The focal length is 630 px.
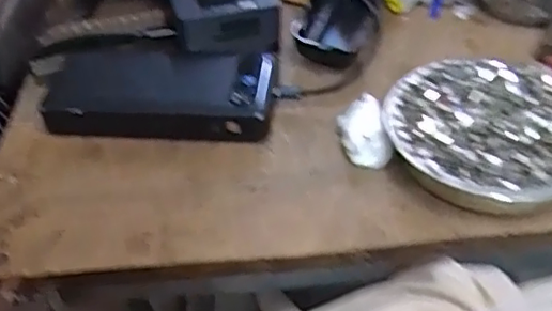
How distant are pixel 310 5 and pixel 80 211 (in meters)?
0.242

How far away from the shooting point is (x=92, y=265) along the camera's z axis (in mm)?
347

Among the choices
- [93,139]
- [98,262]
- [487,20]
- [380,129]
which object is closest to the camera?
[98,262]

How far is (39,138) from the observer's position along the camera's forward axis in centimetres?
42.9

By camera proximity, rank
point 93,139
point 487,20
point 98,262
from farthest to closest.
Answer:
point 487,20 > point 93,139 > point 98,262

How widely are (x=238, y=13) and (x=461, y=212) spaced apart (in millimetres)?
209

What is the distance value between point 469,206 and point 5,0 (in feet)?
1.497

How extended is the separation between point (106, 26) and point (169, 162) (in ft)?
0.552

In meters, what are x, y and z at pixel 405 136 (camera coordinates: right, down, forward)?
(0.076, -0.011, 0.374)

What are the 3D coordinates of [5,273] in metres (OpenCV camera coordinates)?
(-0.150, 0.065, 0.350)

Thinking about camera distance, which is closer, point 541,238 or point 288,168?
point 541,238

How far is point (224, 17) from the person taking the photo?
0.446 m

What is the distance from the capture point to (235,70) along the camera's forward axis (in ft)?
1.406

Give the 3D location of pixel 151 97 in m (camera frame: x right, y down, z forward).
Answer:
(-0.083, -0.038, 0.420)

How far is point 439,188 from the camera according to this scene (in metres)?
0.362

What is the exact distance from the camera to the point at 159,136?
0.419 metres

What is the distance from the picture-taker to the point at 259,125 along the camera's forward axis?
0.403 metres

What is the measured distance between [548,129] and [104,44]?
31.3 cm

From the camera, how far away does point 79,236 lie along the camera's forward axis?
0.366 meters

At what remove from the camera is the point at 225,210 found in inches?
14.64

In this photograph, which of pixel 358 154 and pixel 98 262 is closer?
pixel 98 262

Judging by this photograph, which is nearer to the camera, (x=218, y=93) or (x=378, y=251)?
(x=378, y=251)

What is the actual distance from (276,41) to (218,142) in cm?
10.7
